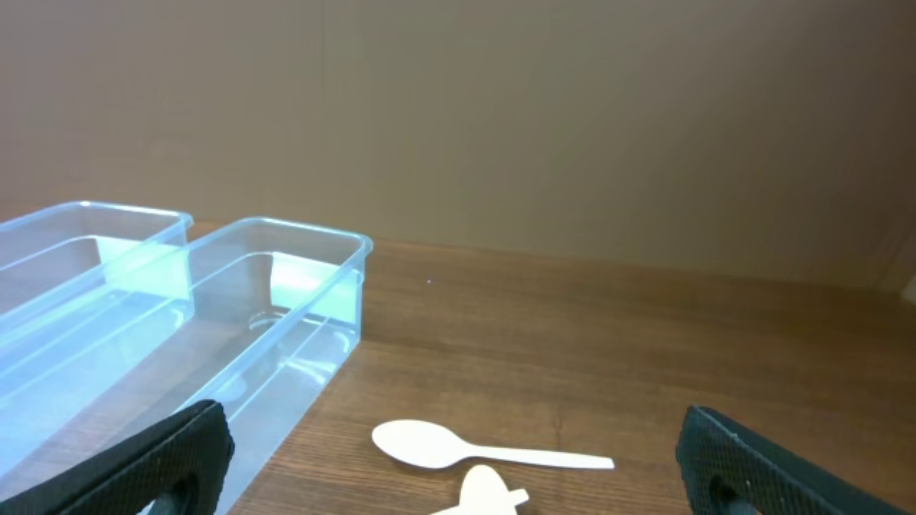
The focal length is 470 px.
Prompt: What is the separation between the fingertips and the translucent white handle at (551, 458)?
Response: Around 26.0 centimetres

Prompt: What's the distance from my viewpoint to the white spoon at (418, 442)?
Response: Around 31.2 centimetres

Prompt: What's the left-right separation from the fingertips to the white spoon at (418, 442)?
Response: Left by 2.5 centimetres

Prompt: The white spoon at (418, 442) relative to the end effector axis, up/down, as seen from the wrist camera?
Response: Down by 17.3 centimetres

